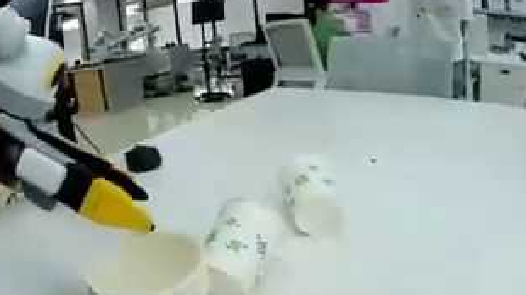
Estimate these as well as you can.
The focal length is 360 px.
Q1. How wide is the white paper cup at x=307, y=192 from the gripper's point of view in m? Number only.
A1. 0.053

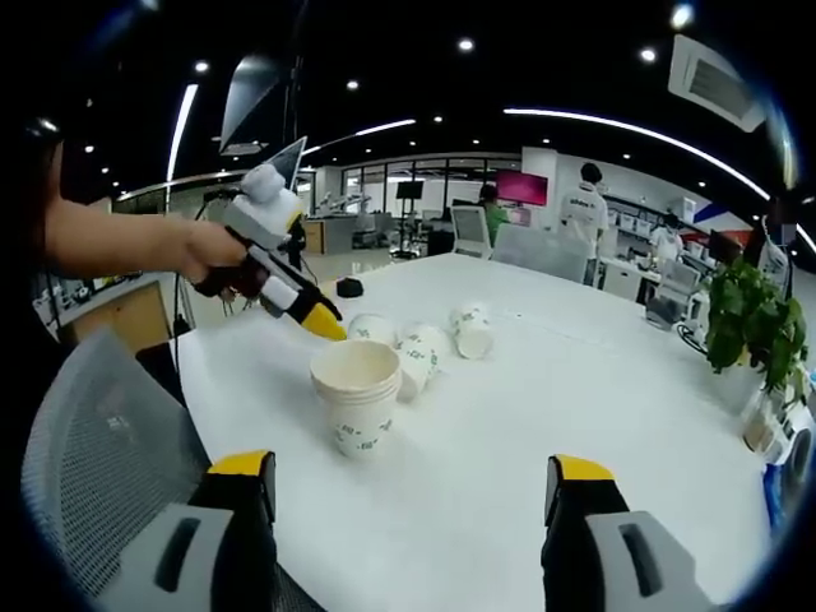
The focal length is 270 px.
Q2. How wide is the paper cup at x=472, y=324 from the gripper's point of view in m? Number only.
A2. 0.054

